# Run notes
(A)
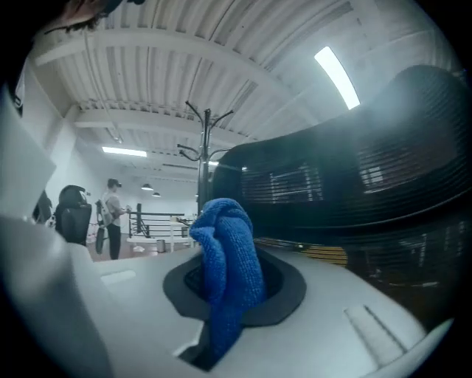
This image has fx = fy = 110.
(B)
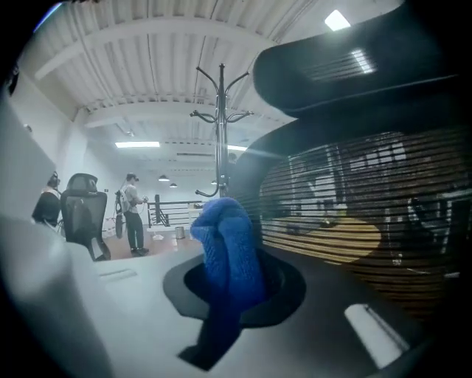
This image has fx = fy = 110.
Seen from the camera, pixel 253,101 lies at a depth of 2.0 metres.
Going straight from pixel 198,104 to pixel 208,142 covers 1.9 metres.
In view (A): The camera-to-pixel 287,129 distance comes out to 2.4 metres.
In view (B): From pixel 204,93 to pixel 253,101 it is 1.0 metres.
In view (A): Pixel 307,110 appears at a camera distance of 1.5 metres.
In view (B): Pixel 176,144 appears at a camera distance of 3.6 metres.
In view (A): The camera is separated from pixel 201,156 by 0.6 metres.
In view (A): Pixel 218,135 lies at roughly 2.4 metres from the camera.
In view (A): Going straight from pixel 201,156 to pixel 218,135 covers 2.1 metres.
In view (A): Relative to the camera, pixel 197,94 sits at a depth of 1.5 metres.
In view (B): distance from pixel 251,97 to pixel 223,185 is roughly 2.4 metres
